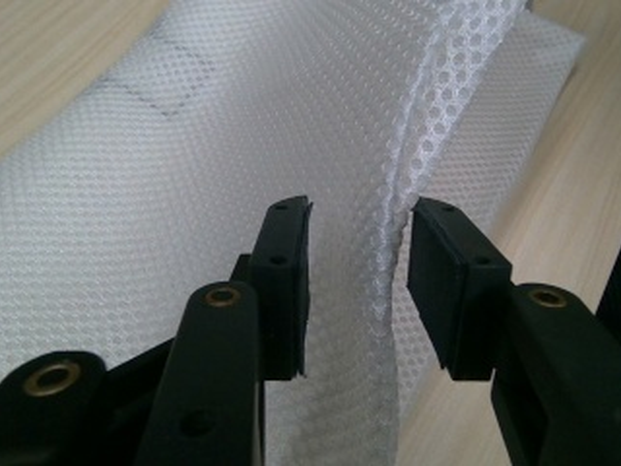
Input: pixel (361, 177) further from lens than pixel (530, 49)
True or false?
Output: false
Input: Does pixel (179, 49) lie farther from the camera than pixel (373, 55)? True or false?
Output: true
Input: does pixel (181, 45) sit further than 9 cm away from the lens
True or false?
Output: true
